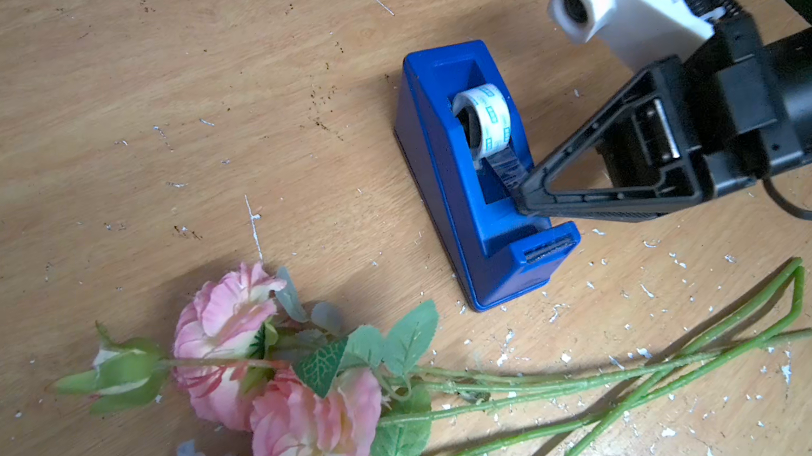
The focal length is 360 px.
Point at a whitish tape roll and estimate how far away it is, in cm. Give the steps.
Pixel: (490, 112)
Opposite edges: (465, 131), (509, 113)
Apparent size = √((509 - 465)² + (131 - 113)²) = 48 px
True size ≈ 2.6 cm
Depth = focal length × true size / apparent size = 360 × 2.6 / 48 = 19.5 cm
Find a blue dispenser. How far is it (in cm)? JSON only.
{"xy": [443, 197], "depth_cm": 23.2}
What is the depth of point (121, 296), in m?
0.213
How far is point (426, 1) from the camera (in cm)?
33.8
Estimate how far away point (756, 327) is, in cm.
28.2
